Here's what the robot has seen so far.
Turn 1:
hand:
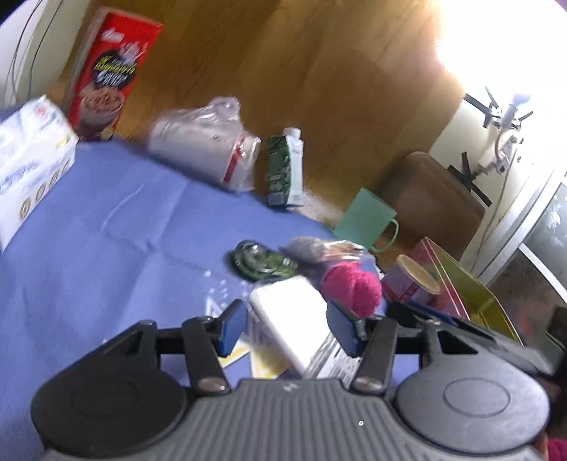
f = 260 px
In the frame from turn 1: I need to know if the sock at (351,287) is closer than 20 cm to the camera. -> No.
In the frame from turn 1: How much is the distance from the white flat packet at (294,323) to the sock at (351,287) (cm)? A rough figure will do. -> Straight-line distance, the white flat packet at (294,323) to the sock at (351,287): 8 cm.
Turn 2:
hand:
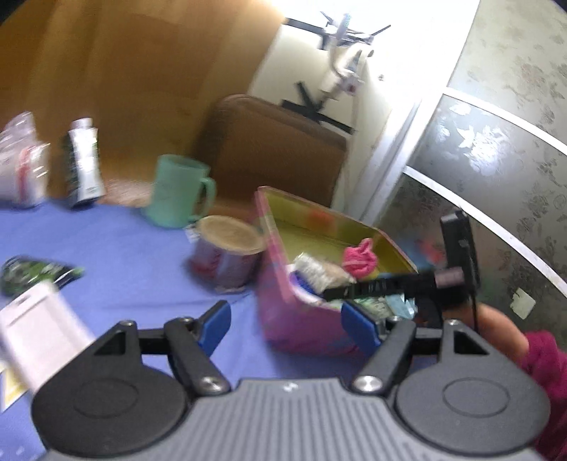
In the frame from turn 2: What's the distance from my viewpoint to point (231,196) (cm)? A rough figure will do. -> The z-distance from the camera to point (231,196) is 50 cm.
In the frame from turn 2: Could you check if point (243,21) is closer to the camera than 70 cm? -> Yes.
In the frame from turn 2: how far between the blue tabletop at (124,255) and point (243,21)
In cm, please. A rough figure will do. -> Going straight from the blue tabletop at (124,255) to point (243,21) covers 42 cm.
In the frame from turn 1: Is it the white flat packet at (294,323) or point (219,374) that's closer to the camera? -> When the white flat packet at (294,323) and point (219,374) are compared by distance to the camera, the closer is point (219,374).
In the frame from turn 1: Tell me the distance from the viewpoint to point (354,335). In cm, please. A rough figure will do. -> Along the camera's viewing axis, point (354,335) is 10 cm out.
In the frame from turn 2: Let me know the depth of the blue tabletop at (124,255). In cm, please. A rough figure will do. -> The photo places the blue tabletop at (124,255) at a depth of 26 cm.
